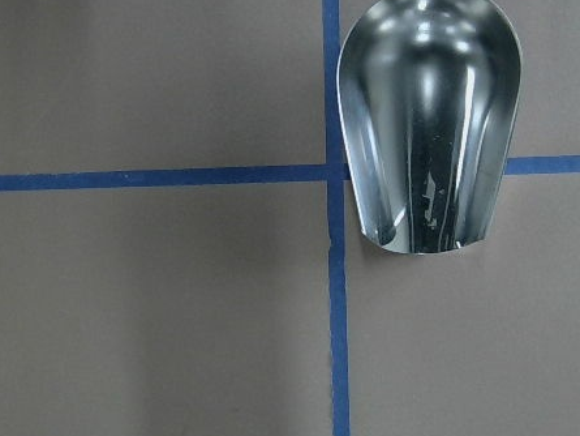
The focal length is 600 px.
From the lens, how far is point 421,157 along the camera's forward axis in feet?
1.06

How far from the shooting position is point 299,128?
36.0 centimetres

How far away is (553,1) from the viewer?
0.34 m

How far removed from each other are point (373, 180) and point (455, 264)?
7.2cm

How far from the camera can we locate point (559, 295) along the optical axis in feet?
1.14

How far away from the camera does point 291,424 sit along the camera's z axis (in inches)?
14.25

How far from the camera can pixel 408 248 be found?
0.34m

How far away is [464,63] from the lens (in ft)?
1.01

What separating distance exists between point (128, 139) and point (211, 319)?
0.395 ft

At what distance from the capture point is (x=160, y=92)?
1.204 ft

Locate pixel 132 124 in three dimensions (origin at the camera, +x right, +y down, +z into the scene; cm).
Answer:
(-9.6, -5.7, 36.9)

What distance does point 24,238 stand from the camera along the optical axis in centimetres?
37.6

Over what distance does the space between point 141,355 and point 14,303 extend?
8.5 centimetres

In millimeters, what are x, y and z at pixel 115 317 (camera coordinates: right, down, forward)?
(-105, 60, 371)

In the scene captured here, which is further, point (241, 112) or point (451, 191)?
point (241, 112)

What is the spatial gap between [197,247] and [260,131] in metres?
0.08

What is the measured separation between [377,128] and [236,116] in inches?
3.51

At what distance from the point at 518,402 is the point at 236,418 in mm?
164

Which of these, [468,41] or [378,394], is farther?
[378,394]

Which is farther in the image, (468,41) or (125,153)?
(125,153)

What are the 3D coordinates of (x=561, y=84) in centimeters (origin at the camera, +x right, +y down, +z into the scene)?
(15.9, -7.8, 34.3)
